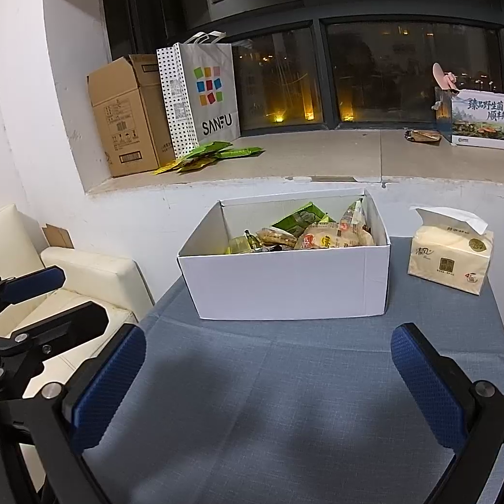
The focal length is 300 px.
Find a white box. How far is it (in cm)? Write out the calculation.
Position in the image: (344, 281)
Edge pixels: (179, 264), (390, 250)
Size in pixels = √((390 − 179)² + (264 − 250)²) = 211 px
True size ≈ 28.2 cm
Distance = focal length × true size / size in pixels = 300 × 28.2 / 211 = 40.1 cm
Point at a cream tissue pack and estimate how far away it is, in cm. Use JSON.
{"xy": [451, 250], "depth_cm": 38.4}
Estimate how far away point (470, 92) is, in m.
0.585
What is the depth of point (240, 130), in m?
1.177
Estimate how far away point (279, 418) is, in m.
0.292
